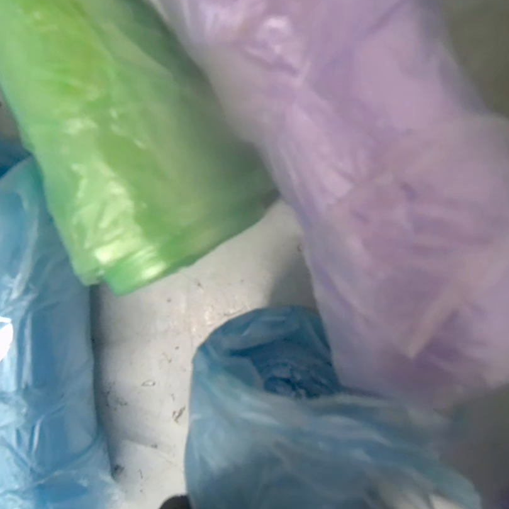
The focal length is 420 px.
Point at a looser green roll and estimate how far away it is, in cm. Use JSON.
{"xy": [155, 187], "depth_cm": 6.9}
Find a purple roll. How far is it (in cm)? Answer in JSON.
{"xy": [440, 216], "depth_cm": 5.4}
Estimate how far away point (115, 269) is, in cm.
7.6
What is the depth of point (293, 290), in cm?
9.9
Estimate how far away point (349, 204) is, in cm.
6.0
